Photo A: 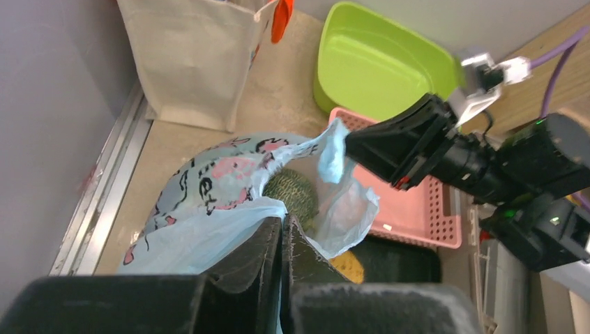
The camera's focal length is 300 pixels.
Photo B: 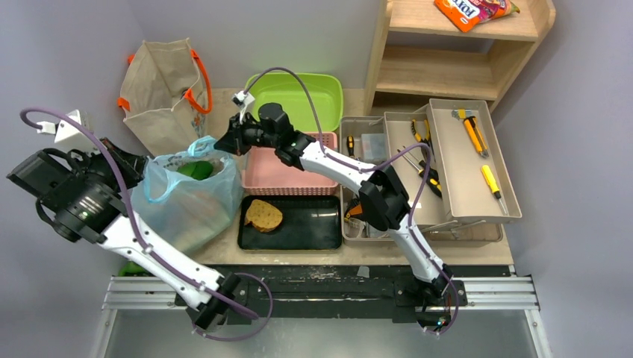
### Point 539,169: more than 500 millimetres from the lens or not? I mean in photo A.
no

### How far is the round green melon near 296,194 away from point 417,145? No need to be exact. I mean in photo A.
Estimated: 140 millimetres.

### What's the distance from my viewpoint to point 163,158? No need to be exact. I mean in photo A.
It's roughly 498 millimetres from the lens.

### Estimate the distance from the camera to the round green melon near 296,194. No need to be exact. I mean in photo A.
Maybe 335 millimetres.

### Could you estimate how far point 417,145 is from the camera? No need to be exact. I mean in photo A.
It's 313 millimetres away.

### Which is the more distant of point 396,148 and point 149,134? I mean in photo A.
Point 149,134, I'd say.

